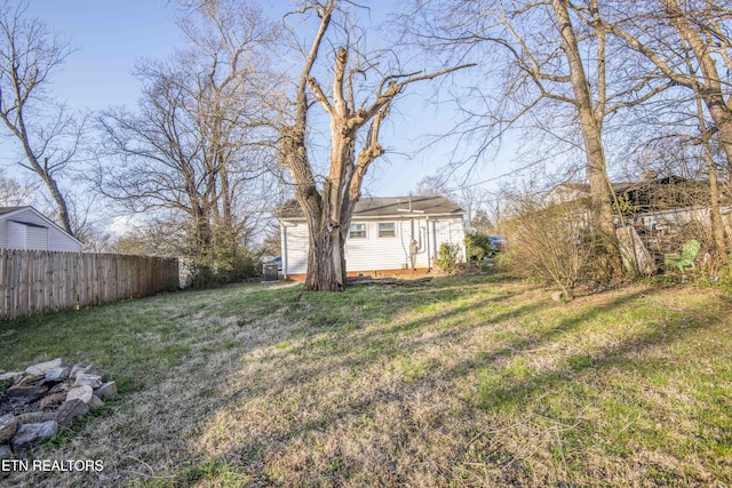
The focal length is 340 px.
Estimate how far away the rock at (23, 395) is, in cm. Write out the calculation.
Edges: (4, 393), (46, 392)
Physical size: about 35.7 cm
Size in pixels = sqrt((46 - 4)^2 + (393 - 392)^2) = 42 px
Depth = focal length * physical size / size in pixels = 340 * 35.7 / 42 = 289.0 cm
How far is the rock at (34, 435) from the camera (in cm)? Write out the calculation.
Edges: (10, 441), (57, 423)
Physical size: about 32.2 cm
Size in pixels = sqrt((57 - 10)^2 + (441 - 423)^2) = 50 px
Depth = focal length * physical size / size in pixels = 340 * 32.2 / 50 = 219.0 cm
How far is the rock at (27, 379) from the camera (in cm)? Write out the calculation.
Edges: (15, 382), (43, 377)
Physical size: about 26.1 cm
Size in pixels = sqrt((43 - 15)^2 + (382 - 377)^2) = 28 px
Depth = focal length * physical size / size in pixels = 340 * 26.1 / 28 = 316.9 cm
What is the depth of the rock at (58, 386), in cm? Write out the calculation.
Edges: (49, 389), (69, 387)
Physical size: about 17.1 cm
Size in pixels = sqrt((69 - 49)^2 + (389 - 387)^2) = 20 px
Depth = focal length * physical size / size in pixels = 340 * 17.1 / 20 = 290.7 cm
